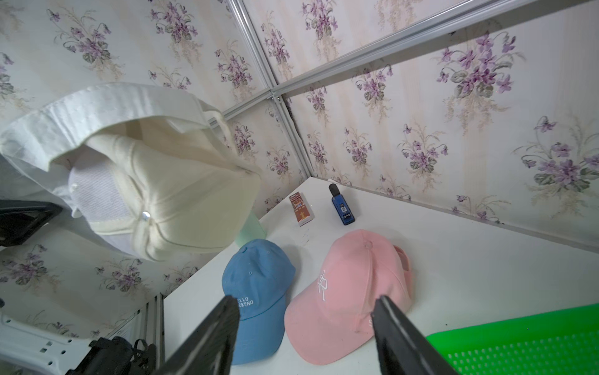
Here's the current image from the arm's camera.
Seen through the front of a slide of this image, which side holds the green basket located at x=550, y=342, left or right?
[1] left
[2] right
2

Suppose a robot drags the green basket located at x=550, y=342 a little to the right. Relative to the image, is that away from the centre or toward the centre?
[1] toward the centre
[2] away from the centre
2

